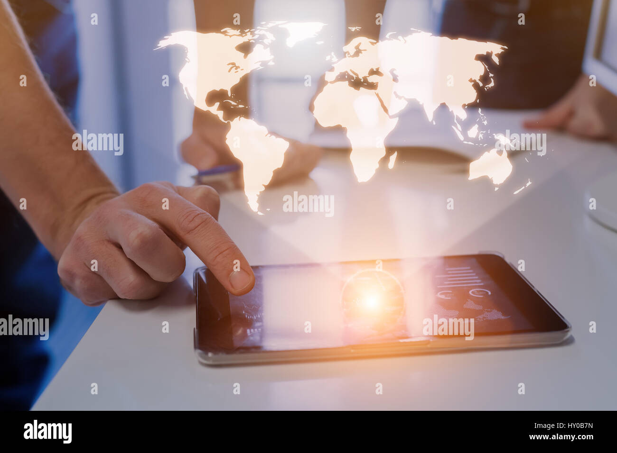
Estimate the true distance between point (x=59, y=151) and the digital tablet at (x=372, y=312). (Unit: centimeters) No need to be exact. around 30 cm
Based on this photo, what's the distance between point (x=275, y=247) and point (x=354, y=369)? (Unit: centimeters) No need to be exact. around 16 cm
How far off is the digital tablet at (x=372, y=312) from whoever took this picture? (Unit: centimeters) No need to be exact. around 41 cm
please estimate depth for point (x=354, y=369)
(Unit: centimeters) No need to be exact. around 38 cm
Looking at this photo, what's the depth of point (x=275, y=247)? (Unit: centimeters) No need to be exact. around 52 cm
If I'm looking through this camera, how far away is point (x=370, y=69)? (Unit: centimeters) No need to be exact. around 51 cm
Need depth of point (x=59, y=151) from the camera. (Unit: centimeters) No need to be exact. around 54 cm
